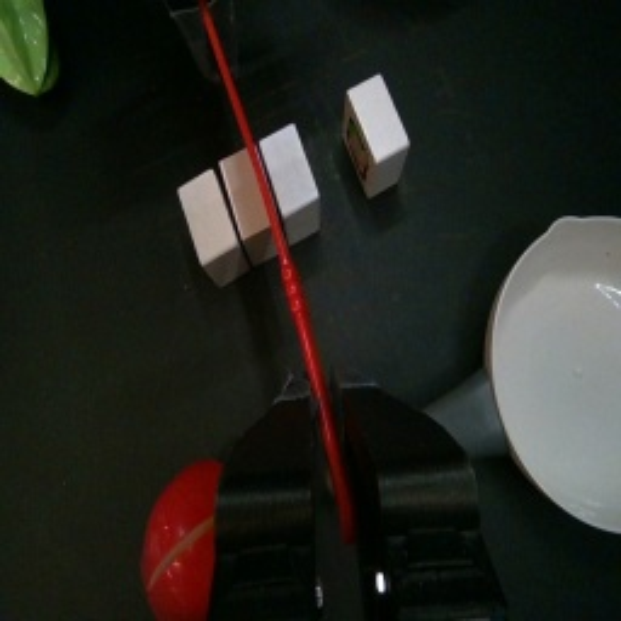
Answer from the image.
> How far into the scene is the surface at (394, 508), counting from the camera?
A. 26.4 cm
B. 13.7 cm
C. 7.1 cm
C.
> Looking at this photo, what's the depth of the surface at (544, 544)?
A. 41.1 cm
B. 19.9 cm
B.
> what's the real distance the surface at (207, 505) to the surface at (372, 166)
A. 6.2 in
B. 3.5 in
A.
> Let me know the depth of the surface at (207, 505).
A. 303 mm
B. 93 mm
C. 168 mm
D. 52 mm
C.
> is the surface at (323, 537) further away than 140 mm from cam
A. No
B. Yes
B.
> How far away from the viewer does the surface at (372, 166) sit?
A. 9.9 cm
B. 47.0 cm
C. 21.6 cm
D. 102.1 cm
C.
